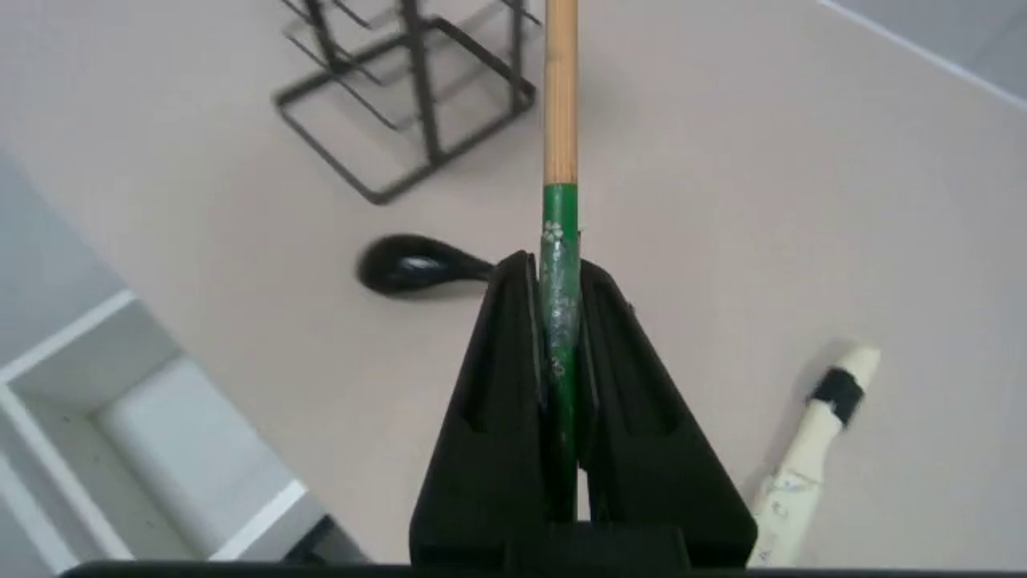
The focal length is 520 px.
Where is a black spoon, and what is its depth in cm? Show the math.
Pixel: (408, 262)
Opposite edges: (359, 269), (465, 253)
Size in pixels = sqrt((465 - 359)^2 + (269 - 253)^2) = 107 px
Physical size: about 6.7 cm
Distance = focal length * physical size / size in pixels = 520 * 6.7 / 107 = 32.6 cm
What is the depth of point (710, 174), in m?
0.442
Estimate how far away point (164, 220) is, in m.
0.341
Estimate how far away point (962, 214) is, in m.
0.454
